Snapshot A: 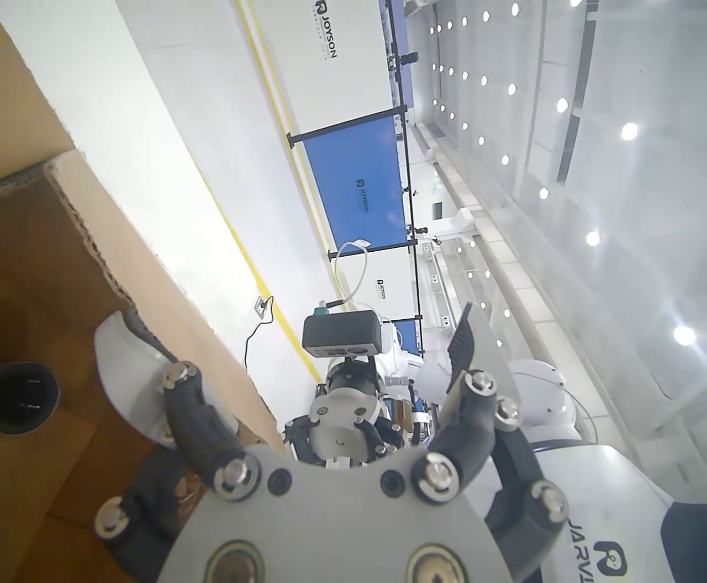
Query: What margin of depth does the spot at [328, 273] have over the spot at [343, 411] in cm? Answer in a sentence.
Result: The spot at [328, 273] is 329.3 centimetres farther back.
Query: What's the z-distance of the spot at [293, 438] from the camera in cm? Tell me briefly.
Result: 24.0 centimetres.
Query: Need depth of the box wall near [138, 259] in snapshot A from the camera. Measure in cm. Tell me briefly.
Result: Estimated at 17.3 centimetres.
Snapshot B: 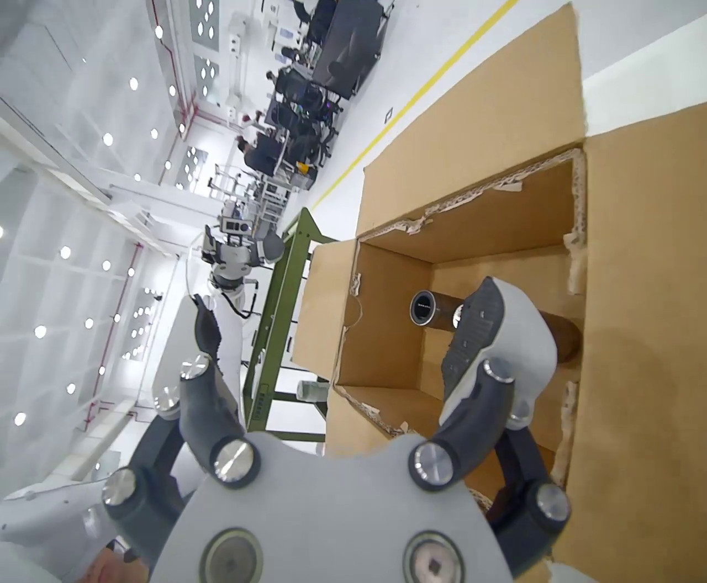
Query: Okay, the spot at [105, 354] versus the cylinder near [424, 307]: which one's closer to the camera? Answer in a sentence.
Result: The closer one is the cylinder near [424, 307].
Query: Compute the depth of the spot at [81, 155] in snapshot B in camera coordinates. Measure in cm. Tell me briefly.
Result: About 389.9 centimetres from the camera.
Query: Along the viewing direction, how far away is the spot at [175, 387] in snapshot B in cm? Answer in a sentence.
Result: It's about 7.8 centimetres away.
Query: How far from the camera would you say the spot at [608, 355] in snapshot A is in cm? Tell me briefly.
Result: Maybe 405.9 centimetres.
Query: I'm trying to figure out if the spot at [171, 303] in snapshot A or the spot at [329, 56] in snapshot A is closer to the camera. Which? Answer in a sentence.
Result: That's the spot at [171, 303] in snapshot A.
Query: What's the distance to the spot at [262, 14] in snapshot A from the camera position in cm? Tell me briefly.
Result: Estimated at 191.3 centimetres.
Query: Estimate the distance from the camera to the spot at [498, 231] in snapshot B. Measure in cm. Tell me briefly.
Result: 28.1 centimetres or so.
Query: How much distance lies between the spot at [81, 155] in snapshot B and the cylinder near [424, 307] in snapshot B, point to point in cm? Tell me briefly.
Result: approx 589.3 centimetres
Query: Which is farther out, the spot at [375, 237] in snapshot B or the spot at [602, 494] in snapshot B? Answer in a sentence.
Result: The spot at [375, 237] in snapshot B sits farther back.
